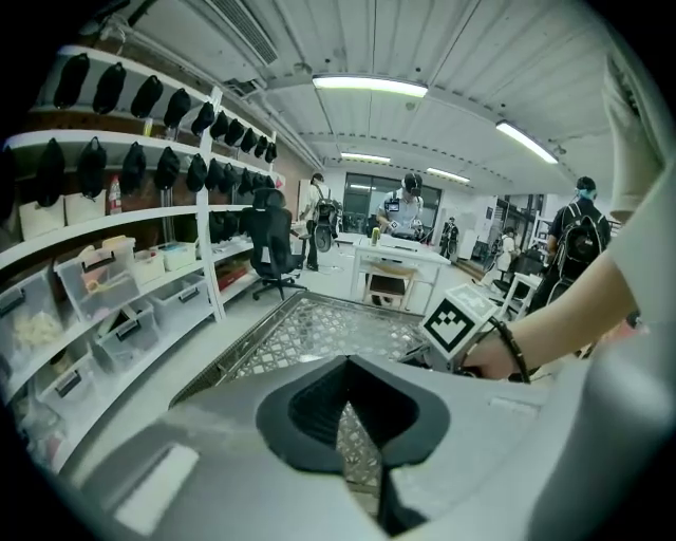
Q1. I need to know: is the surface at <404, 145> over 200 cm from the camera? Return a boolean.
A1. True

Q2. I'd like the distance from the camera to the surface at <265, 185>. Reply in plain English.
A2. I'd say 154 cm.

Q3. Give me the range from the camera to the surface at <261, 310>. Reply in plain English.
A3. I'd estimate 154 cm.

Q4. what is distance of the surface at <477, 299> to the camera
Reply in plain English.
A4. The depth is 17 cm.

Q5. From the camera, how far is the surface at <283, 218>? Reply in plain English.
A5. Roughly 130 cm from the viewpoint.

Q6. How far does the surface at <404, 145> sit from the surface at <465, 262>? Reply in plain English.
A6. Roughly 371 cm in a straight line.

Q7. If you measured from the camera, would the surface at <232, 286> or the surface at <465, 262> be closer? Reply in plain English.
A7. Pretty sure it's the surface at <232, 286>.

